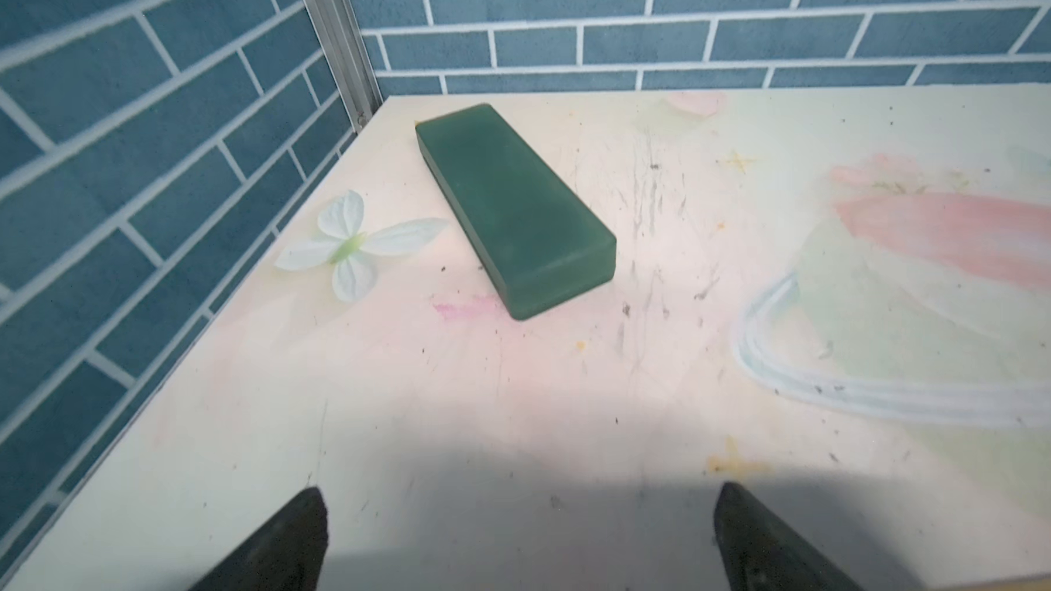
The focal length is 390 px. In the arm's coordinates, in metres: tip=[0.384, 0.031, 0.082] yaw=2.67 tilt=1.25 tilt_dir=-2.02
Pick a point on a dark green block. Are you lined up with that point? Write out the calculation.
Dark green block: at (545, 247)
Where the gripper would land if lowered straight down: (527, 571)
Error right in the image ≈ 0.015 m
Error up in the image ≈ 0.131 m
Image right, in the arm's axes = (cos(yaw), sin(yaw)) = (cos(2.67), sin(2.67)) = (-0.891, 0.454)
Image up, in the arm's axes = (-sin(yaw), cos(yaw)) = (-0.454, -0.891)
Move = error right × image right + error up × image up = 0.015 × (-0.891, 0.454) + 0.131 × (-0.454, -0.891) = (-0.073, -0.110) m
Goal = tip + move = (0.384, 0.031) + (-0.073, -0.110) = (0.311, -0.079) m
Length of the move = √((-0.073)² + (-0.110)²) = 0.132 m
Lined up (within 0.02 m)? 0.132 ≥ 0.02, so no
